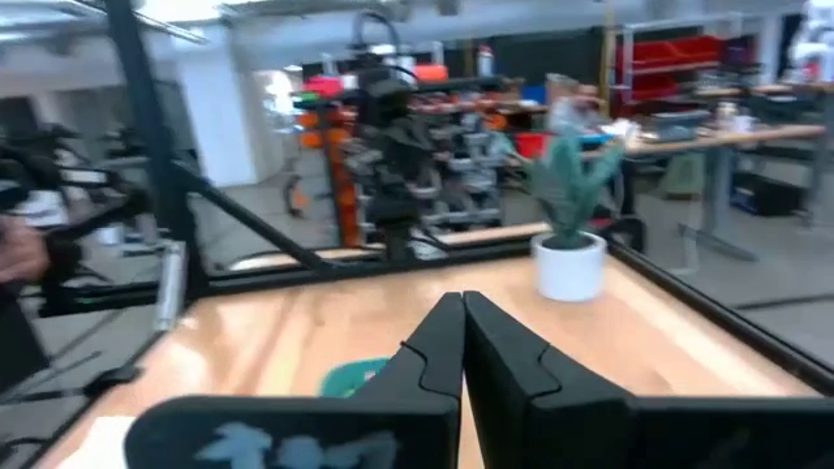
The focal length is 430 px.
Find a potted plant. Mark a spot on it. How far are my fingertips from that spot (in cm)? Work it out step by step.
Where the fingertips would meet: at (459, 308), depth ≈ 10.9 cm
Potted plant: at (566, 177), depth ≈ 54.2 cm
Forward = object depth - fingertip depth = 54.2 - 10.9 = 43.3 cm
Right of the fingertips ≈ 17.9 cm
Down from the fingertips ≈ -9.2 cm
Straight-line distance = √(forward² + right² + down²) = √(43.3² + 17.9² + (-9.2)²) = 47.7 cm
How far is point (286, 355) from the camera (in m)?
0.533
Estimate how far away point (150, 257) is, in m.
2.824
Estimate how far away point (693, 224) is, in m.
3.048
